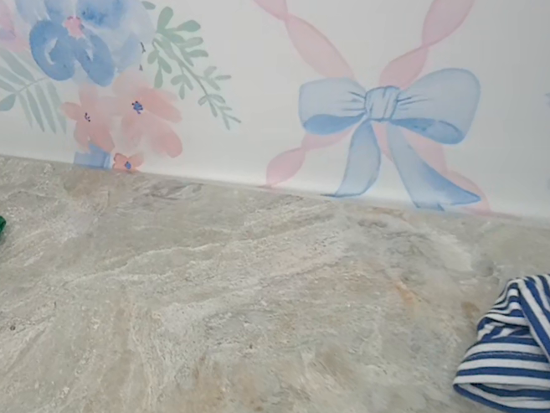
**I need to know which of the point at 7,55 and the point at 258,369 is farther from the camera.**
Comparing how far the point at 7,55 and the point at 258,369 are from the camera, the farther is the point at 7,55.

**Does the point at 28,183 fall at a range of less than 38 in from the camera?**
yes

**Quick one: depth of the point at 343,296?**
The image puts the point at 343,296 at a depth of 17.5 in.

